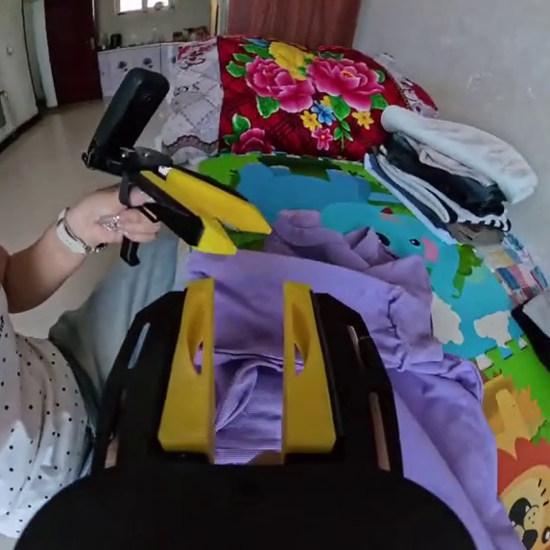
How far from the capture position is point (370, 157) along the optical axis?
0.846 metres

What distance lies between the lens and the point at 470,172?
1.837 ft

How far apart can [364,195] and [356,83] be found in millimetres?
501

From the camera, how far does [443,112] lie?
0.906m

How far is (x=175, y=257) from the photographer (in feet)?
1.845

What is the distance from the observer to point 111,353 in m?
0.484

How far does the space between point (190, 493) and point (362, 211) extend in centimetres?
70.3

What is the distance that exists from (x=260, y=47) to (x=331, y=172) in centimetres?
59.4

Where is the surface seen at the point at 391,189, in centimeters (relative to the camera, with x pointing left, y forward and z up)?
(-36.2, 78.0, 26.2)

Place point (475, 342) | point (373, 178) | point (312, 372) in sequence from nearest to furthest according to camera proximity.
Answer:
point (312, 372) < point (475, 342) < point (373, 178)

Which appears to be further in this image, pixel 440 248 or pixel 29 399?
pixel 440 248

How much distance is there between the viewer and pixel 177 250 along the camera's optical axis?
564 mm

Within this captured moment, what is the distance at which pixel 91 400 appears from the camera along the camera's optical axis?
41.6 cm

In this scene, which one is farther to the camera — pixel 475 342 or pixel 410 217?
pixel 410 217

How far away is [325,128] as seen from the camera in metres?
0.797

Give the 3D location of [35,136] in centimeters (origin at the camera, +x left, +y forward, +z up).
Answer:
(327.9, 253.6, 199.0)

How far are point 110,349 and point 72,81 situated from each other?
16.160 feet

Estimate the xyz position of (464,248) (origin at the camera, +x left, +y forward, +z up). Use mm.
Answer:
(-529, 657, 76)

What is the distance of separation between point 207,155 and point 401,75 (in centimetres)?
95.7

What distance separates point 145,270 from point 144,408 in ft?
1.795

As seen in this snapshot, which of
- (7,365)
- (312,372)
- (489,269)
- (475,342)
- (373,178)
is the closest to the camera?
(312,372)

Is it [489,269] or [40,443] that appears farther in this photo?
[489,269]

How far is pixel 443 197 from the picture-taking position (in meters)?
0.625
